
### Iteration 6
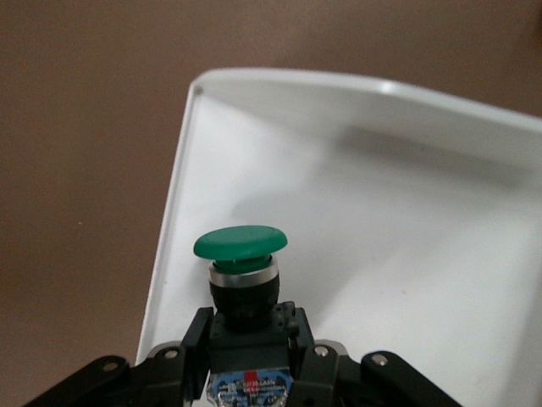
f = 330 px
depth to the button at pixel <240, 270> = 132 millimetres
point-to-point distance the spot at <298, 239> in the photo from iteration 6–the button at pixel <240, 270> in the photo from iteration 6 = 114 millimetres

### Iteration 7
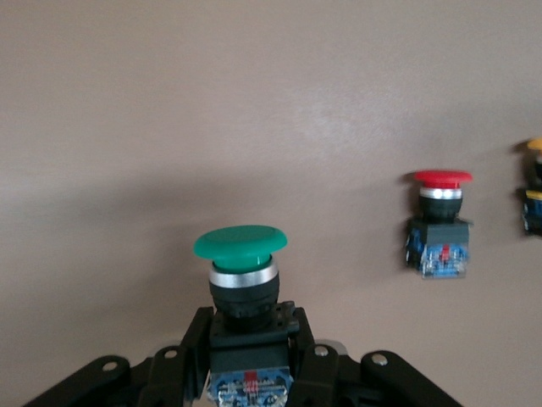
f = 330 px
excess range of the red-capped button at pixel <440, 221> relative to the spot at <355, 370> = 127 millimetres
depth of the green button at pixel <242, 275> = 128 millimetres
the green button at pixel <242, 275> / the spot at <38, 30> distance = 232 millimetres

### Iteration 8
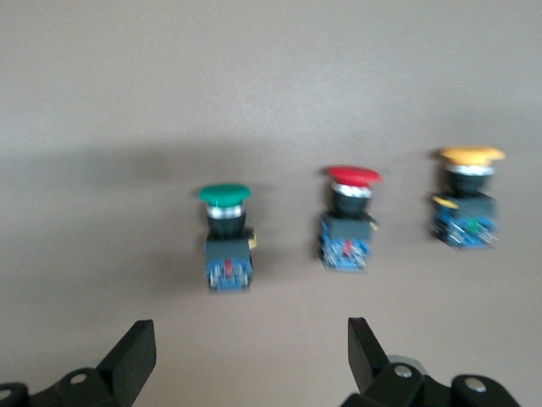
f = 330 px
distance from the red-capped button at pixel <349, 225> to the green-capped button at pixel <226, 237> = 92 millimetres
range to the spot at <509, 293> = 301 millimetres
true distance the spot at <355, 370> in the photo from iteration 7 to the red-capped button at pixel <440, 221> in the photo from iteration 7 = 164 millimetres
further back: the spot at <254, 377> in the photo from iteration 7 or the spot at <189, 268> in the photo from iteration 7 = the spot at <189, 268> in the photo from iteration 7
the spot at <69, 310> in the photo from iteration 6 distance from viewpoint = 251 millimetres
